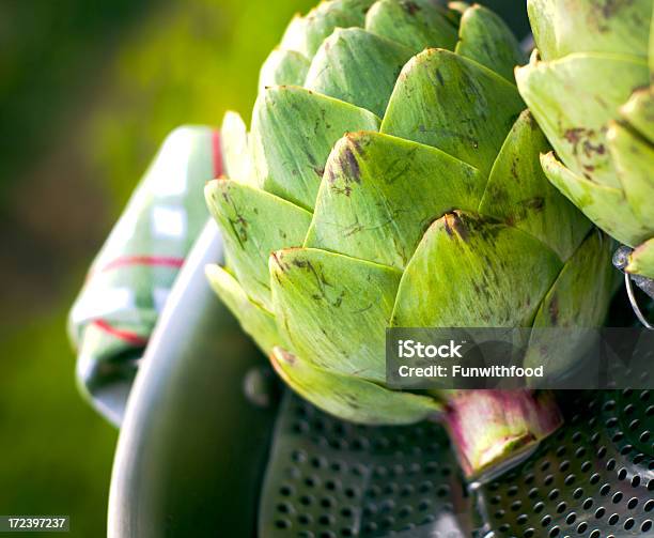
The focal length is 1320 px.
Can you tell how far pixel (546, 42) is from the camera? (Unit: inches) No need to be exact. 12
Please identify which of the artichoke leaf at (388, 197) and the folded cloth is nearest the camera. artichoke leaf
If I'm looking through this camera, how far away is pixel (316, 160)? (Unit: inches) No need to be exact. 14
Pixel (324, 280) or pixel (190, 329): which one is farther away from the camera? pixel (190, 329)
Between pixel (190, 329) and the artichoke leaf at (388, 197), how far is it? (Unit: inches) No need to be exact. 5
How far is the folded cloth at (141, 267) away from pixel (324, 280)? (Unit: inches) No need to be exact. 6
